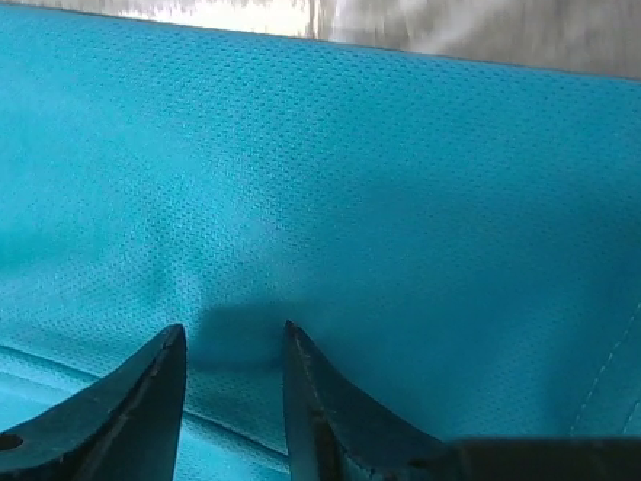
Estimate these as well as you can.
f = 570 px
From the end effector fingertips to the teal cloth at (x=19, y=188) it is 70 mm.
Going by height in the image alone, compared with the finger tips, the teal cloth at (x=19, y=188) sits higher.
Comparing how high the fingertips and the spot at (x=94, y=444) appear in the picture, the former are higher.
